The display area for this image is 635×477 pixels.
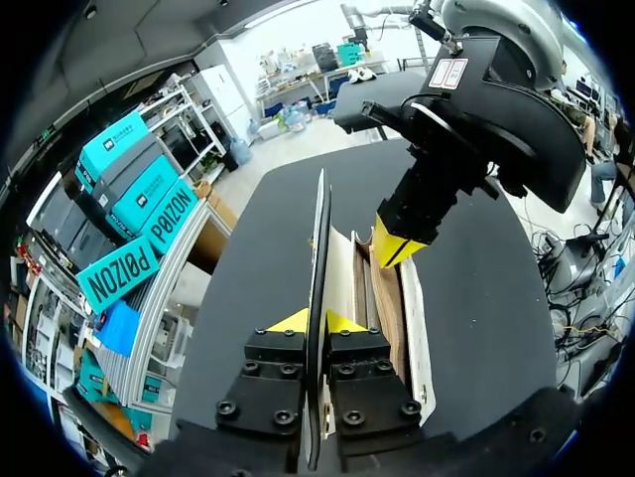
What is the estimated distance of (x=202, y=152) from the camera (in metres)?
2.995

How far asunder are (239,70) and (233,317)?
540.6 centimetres

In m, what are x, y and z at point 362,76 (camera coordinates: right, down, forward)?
(0.415, -1.459, 1.476)

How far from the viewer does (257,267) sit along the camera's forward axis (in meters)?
0.440

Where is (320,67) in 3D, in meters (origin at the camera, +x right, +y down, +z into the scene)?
(0.083, -3.674, 3.484)

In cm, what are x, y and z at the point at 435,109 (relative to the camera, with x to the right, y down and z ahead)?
(6.4, -6.9, 8.6)

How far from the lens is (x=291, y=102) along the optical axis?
4117 mm

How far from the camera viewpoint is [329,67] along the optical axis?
3459 millimetres

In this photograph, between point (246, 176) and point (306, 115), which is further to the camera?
point (306, 115)

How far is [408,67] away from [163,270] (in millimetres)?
5278

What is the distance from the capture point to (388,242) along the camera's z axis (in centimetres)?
14.9

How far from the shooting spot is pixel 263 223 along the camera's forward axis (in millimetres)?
540

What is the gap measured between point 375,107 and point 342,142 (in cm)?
279.8

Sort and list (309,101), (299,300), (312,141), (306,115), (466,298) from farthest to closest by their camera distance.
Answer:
(309,101) → (306,115) → (312,141) → (299,300) → (466,298)

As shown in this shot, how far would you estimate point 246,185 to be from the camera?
283.8 centimetres

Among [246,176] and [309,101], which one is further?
[309,101]

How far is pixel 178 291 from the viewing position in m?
0.996

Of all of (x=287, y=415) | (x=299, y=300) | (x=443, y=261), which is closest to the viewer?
(x=287, y=415)

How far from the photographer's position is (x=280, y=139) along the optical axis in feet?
11.866

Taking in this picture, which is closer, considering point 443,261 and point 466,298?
point 466,298

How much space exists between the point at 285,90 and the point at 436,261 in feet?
16.249

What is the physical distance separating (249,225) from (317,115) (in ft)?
13.380

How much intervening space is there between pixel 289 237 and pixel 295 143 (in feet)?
10.327
